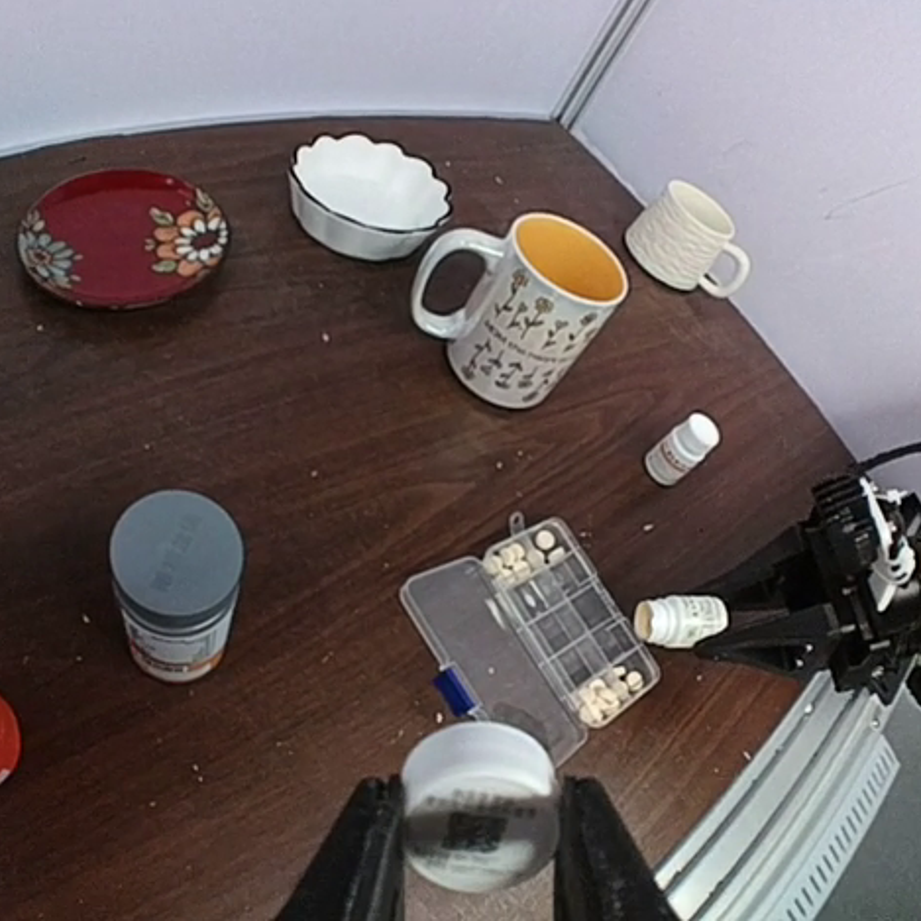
- Told to pick the object farther left in the photo, which should the robot choose: the flowered mug or the small white bottle @ 692,438?
= the flowered mug
- Suppose the small white bottle @ 692,438 gets towed away from the flowered mug. Which side of the small white bottle @ 692,438 is at the back, left or right?
= left
- Suppose a radar at the camera lens pinged once. Would the echo off the small white bottle @ 692,438 arrive before the echo off the white cap @ 478,778?
= no
- Does the white cap @ 478,778 fail to be farther from the camera than the flowered mug?
= yes
- Printing this photo line by line beginning at the top, would the flowered mug start printing later than the white cap @ 478,778?
= no
- Starting a slow downward pan at the top of the picture, which would a viewer see before the other: the small white bottle @ 692,438 or the white cap @ 478,778?
= the small white bottle
